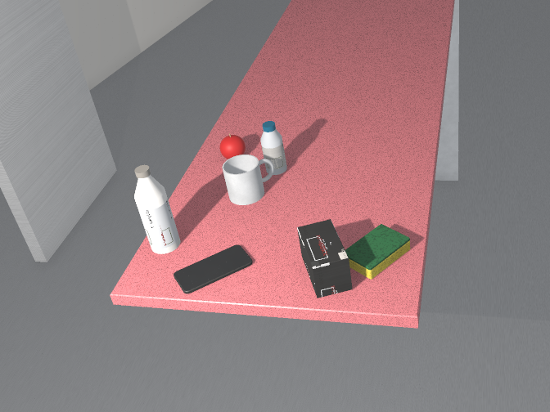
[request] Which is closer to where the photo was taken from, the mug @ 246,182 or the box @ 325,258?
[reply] The box
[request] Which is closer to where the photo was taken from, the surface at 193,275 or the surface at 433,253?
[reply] The surface at 193,275
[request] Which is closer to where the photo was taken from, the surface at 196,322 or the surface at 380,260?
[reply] The surface at 380,260
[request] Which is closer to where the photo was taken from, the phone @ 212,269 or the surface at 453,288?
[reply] The phone @ 212,269
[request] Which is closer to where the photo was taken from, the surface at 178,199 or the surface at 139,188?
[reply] The surface at 139,188
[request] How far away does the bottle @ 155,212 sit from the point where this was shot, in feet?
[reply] 4.5 feet
